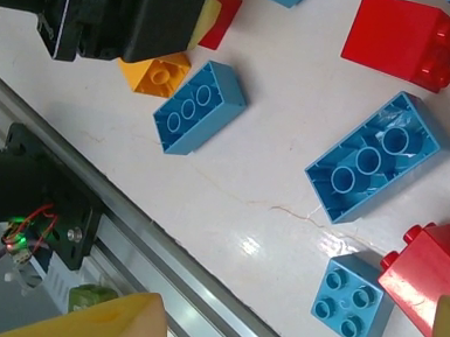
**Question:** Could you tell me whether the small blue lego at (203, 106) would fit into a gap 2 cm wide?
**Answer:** No

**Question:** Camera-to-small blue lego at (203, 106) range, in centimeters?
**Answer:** Roughly 28.5 cm from the viewpoint.

